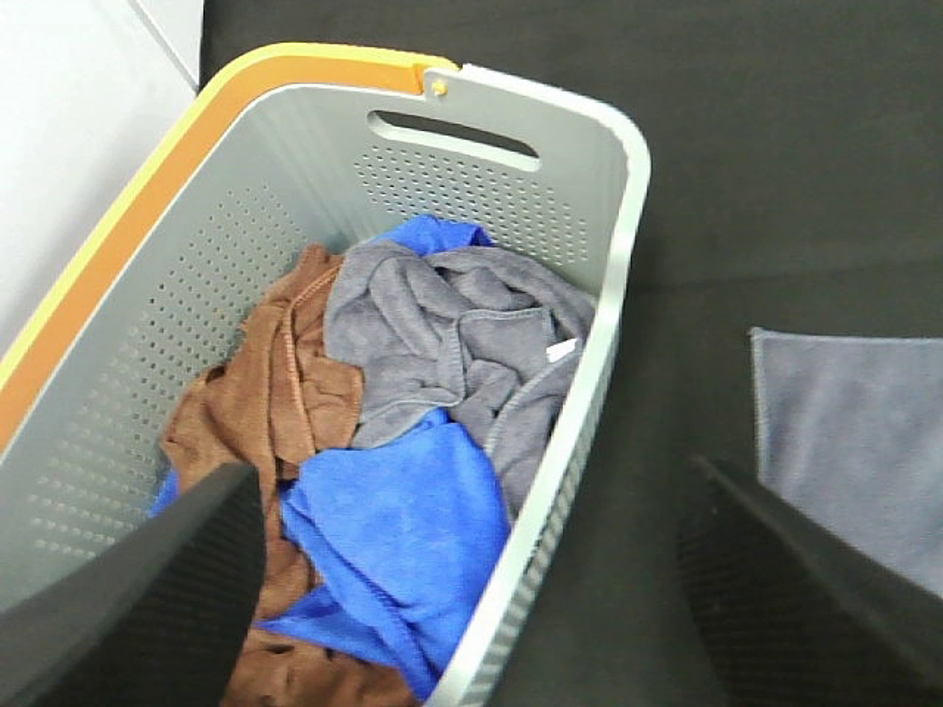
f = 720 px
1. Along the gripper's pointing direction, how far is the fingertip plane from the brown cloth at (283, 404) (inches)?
Approximately 12.6 inches.
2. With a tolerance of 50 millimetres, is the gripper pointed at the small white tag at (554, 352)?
Nope
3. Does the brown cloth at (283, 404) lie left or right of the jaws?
Left, that's it.
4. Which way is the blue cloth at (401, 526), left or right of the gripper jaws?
Left, I think.
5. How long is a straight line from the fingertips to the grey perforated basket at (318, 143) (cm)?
The grey perforated basket at (318, 143) is 40.8 centimetres away.
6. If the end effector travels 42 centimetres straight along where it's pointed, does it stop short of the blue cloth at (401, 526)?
Nope
